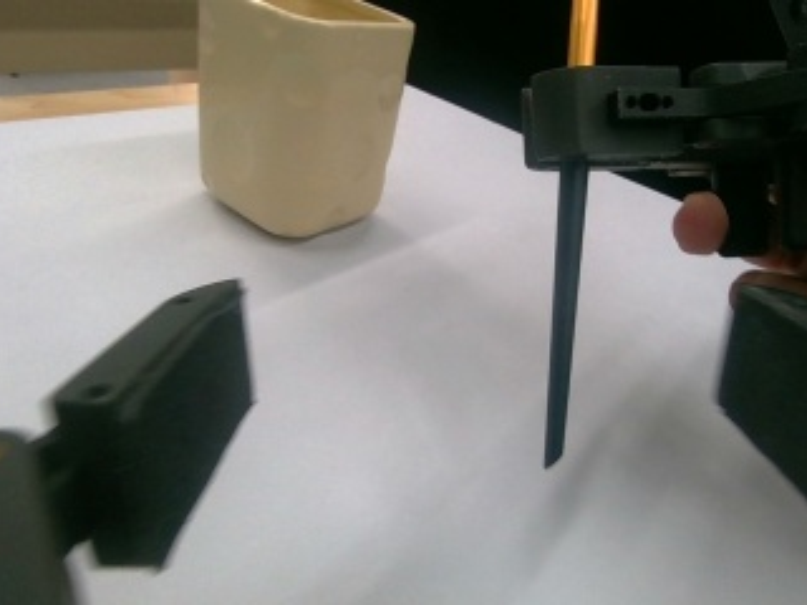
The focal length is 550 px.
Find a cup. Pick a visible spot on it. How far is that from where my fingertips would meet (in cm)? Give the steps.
Where the fingertips would meet: pixel (478, 333), depth ≈ 11.2 cm
Cup: pixel (301, 56), depth ≈ 23.2 cm
Ahead = object depth − fingertip depth = 23.2 − 11.2 = 12.0 cm
Right of the fingertips ≈ -6.4 cm
Down from the fingertips ≈ -11.1 cm
Straight-line distance = √(ahead² + right² + down²) = √(12.0² + (-6.4)² + (-11.1)²) = 17.6 cm
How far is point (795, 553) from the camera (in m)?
0.19
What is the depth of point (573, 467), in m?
0.20
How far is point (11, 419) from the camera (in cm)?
17.1
